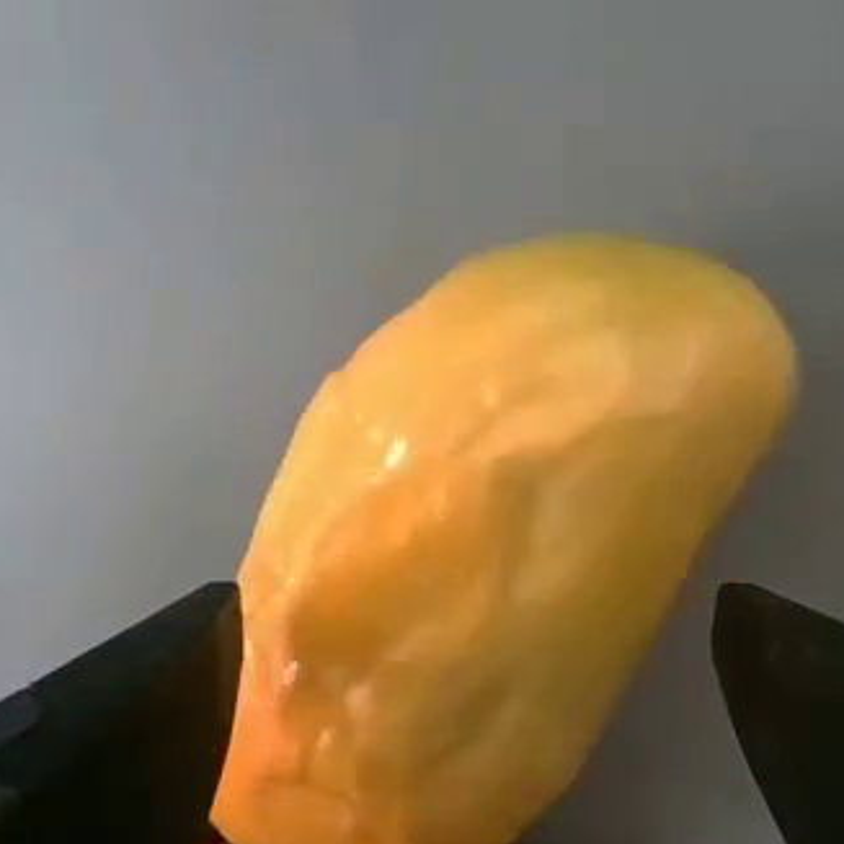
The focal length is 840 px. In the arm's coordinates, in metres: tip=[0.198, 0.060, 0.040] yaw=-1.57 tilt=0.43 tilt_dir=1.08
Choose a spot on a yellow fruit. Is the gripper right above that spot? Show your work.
Yellow fruit: at (504, 558)
Where the gripper would land: (482, 618)
Offset right in the picture ~ 0.005 m
Offset up in the picture ~ 0.011 m
Picture right, in the arm's axes = (cos(yaw), sin(yaw)) = (cos(-1.57), sin(-1.57)) = (0.001, -1.000)
Picture up, in the arm's axes = (-sin(yaw), cos(yaw)) = (1.000, 0.001)
Move = offset right * picture right + offset up * picture up = 0.005 * (0.001, -1.000) + 0.011 * (1.000, 0.001) = (0.011, -0.005) m
Target = tip + move = (0.198, 0.060) + (0.011, -0.005) = (0.209, 0.055) m
Distance to move = sqrt(0.011**2 + (-0.005)**2) = 0.012 m
Lined up (within 0.02 m)? 0.012 < 0.02, so yes
